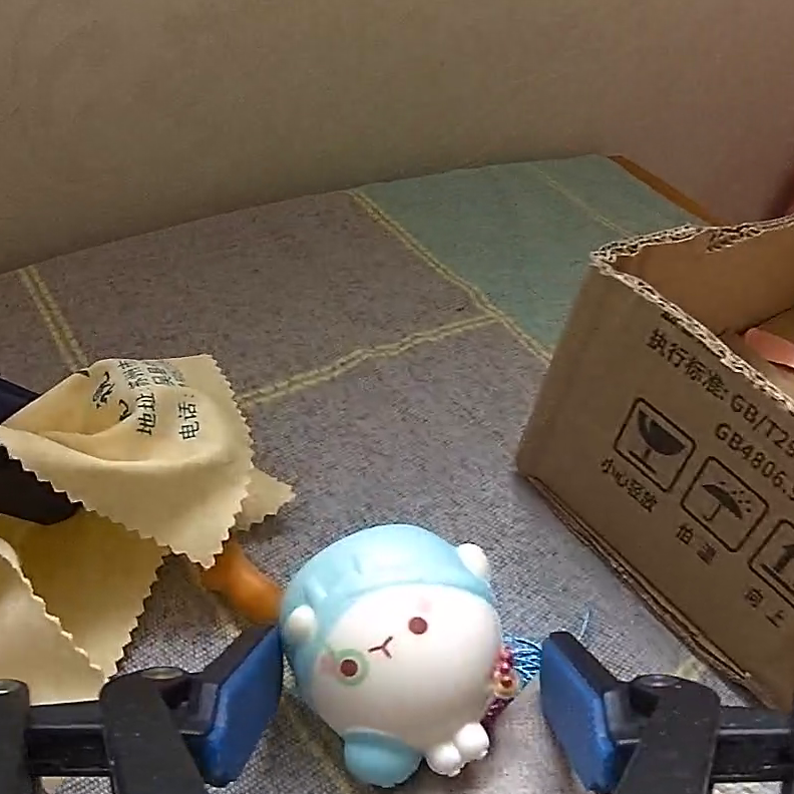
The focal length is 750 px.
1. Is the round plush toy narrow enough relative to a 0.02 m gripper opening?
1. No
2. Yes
1.
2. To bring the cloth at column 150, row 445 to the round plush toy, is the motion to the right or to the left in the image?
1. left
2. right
2.
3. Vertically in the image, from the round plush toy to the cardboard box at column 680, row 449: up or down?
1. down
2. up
2.
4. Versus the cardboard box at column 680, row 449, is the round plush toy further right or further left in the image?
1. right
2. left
2.
